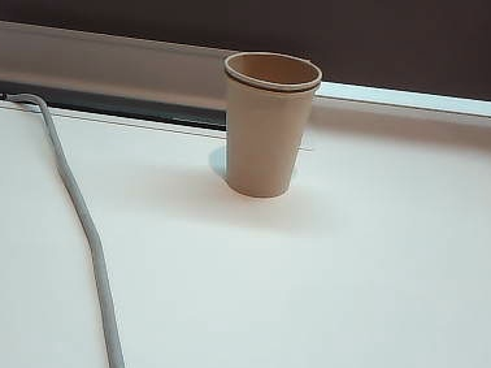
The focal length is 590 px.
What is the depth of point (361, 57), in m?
0.651
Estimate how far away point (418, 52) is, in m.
0.639
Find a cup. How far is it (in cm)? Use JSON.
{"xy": [269, 87], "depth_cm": 41.7}
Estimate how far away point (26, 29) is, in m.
0.661
